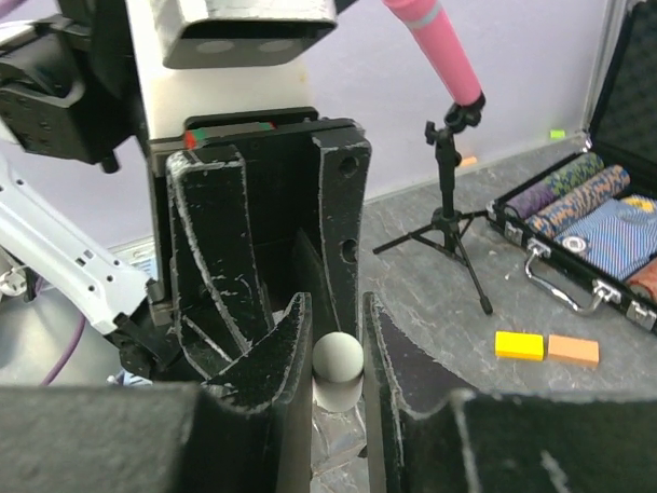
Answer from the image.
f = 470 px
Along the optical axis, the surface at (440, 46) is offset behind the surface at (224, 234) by 11 in.
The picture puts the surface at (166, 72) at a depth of 6 in.
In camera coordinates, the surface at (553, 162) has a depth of 29 in.
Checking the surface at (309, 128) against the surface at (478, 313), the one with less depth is the surface at (309, 128).
